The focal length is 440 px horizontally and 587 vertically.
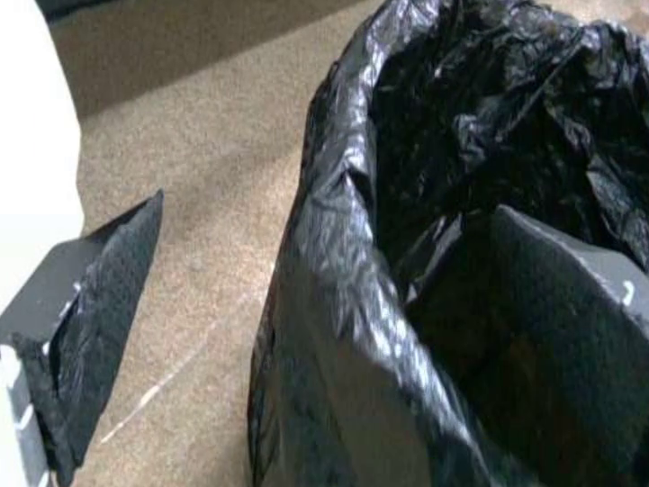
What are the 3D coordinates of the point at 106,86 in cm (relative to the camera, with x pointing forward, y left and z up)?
(45.7, 23.7, 12.8)

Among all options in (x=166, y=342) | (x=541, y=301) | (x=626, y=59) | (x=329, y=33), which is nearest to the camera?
(x=541, y=301)

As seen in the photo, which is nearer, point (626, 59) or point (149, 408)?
point (626, 59)

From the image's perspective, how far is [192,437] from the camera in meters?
0.339

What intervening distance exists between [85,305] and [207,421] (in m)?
0.294

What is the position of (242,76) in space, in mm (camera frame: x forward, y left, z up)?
(543, 104, 159)

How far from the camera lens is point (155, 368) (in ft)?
1.147

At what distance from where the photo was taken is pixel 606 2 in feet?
3.643

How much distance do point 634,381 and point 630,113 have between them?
22.7 cm

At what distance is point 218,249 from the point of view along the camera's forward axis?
0.420 m

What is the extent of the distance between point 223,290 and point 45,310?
337 millimetres

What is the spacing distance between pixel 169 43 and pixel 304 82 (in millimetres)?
177

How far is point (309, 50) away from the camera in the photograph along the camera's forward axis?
0.619 metres

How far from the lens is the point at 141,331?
1.175 ft

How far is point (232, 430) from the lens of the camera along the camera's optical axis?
1.154ft

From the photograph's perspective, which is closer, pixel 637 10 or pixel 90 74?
pixel 90 74

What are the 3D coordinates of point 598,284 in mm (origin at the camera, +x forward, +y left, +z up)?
(82, -49, -5)

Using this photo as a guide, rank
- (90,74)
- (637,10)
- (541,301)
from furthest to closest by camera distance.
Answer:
(637,10)
(90,74)
(541,301)

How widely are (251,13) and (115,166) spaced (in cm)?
28.4

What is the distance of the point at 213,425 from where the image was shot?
1.143 ft

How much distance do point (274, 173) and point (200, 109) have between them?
10.3 cm

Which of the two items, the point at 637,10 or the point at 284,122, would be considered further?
the point at 637,10

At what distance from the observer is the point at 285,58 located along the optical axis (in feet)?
1.947
